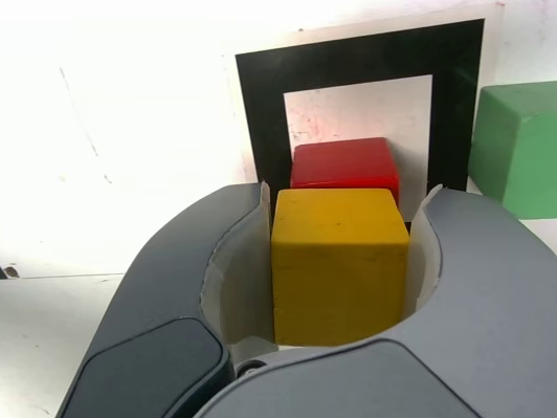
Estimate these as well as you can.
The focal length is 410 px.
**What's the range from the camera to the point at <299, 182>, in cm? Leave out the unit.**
15.6

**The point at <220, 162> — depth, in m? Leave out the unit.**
0.197

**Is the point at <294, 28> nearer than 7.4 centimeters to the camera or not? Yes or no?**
no

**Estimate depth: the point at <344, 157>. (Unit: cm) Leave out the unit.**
17.1

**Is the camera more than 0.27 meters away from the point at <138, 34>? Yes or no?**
no

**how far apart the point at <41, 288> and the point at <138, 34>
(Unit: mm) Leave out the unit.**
172

